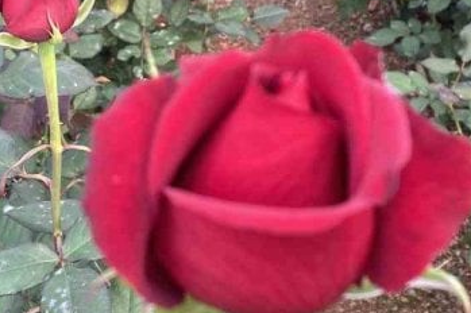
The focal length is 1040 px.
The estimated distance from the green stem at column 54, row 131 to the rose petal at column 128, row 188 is 193 mm.
